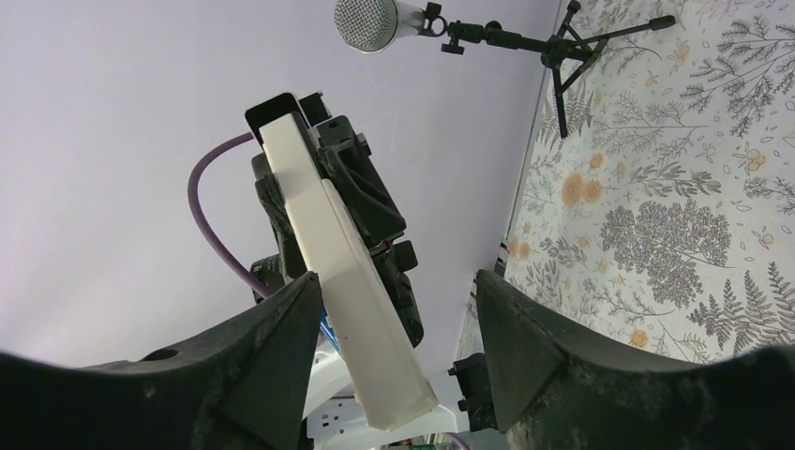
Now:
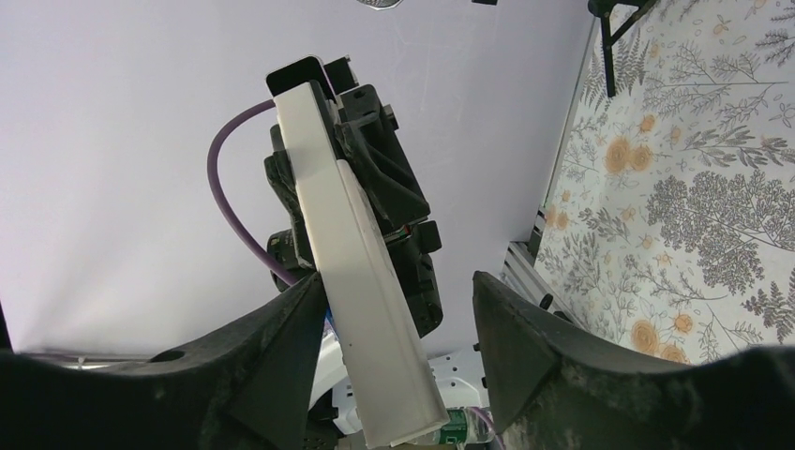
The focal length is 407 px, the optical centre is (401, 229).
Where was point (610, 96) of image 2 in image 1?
[563, 136]
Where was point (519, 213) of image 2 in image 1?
[483, 246]
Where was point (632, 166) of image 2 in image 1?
[585, 198]
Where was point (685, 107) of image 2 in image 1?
[628, 146]
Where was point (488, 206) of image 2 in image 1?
[455, 239]
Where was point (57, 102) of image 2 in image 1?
[20, 132]
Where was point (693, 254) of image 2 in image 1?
[643, 275]
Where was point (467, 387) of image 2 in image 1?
[443, 411]
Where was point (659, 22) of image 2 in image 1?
[601, 75]
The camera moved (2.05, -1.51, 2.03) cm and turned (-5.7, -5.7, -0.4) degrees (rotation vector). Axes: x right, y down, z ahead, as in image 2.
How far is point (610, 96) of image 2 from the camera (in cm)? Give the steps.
Match in image 1: (563, 136)
Lens distortion: small
Corrected for the turn = (563, 136) rotated by (5.7, 5.7, 0.4) degrees = (619, 88)
Parallax in x = 619 − 610 = 9 px, too small to triangulate
Depth by eye ≈ 51.9 cm
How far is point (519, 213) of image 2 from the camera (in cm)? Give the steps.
Match in image 1: (483, 246)
Lens distortion: small
Corrected for the turn = (483, 246) rotated by (5.7, 5.7, 0.4) degrees = (526, 206)
Parallax in x = 526 − 519 = 7 px, too small to triangulate
Depth by eye ≈ 77.2 cm
